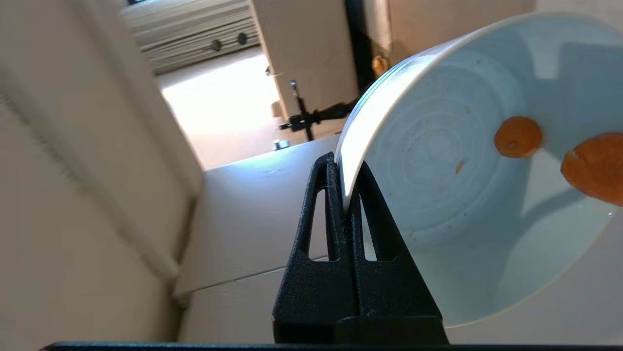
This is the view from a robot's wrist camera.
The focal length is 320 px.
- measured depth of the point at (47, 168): 365 millimeters.
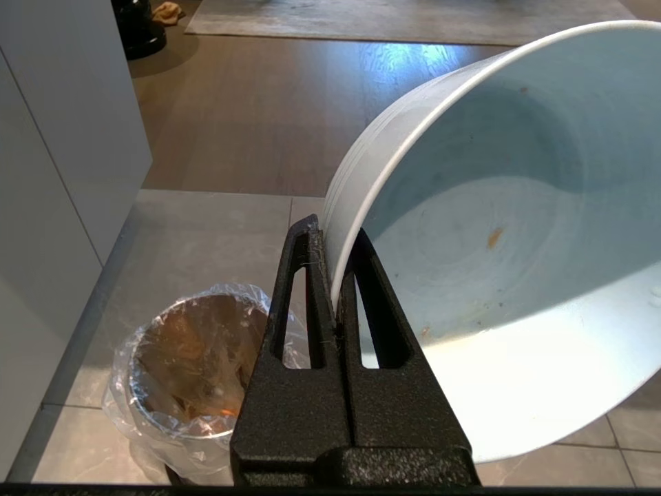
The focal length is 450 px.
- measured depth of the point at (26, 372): 616 millimeters.
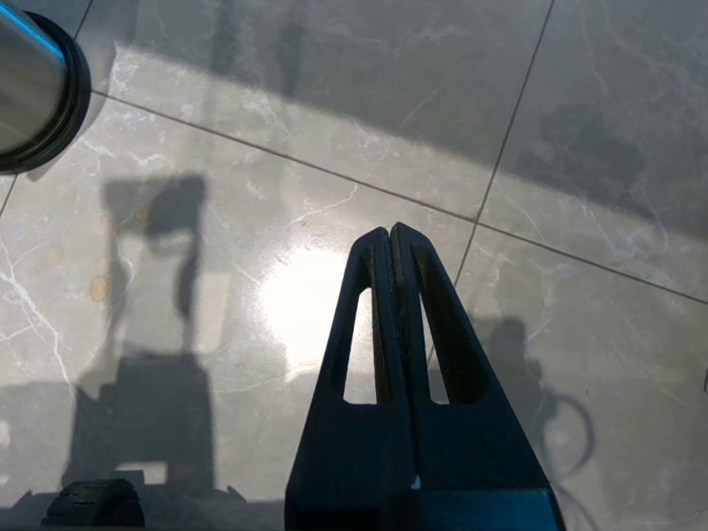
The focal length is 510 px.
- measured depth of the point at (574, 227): 623 millimeters.
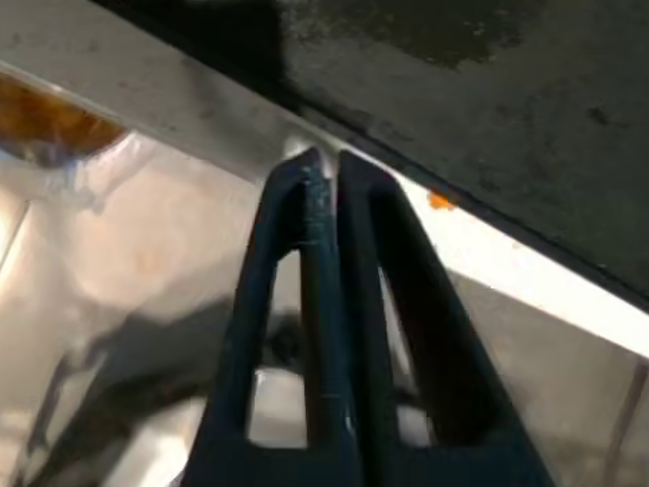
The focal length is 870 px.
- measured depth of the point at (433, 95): 281 millimeters.
